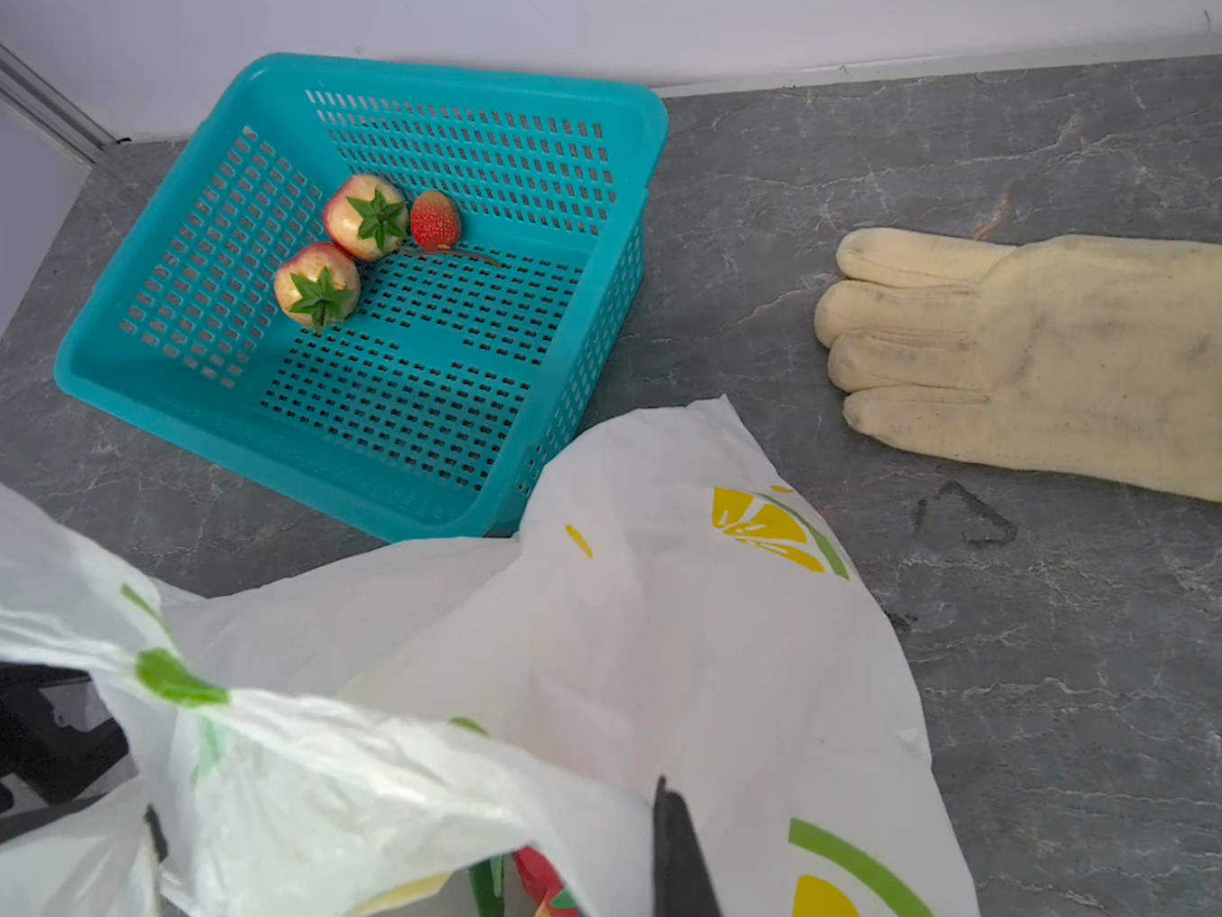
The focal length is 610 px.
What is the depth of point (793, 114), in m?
0.44
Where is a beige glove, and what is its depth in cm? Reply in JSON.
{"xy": [1130, 364], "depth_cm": 31.7}
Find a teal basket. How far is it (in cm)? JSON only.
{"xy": [425, 80], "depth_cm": 38.5}
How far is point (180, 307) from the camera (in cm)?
43.7
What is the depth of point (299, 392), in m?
0.47
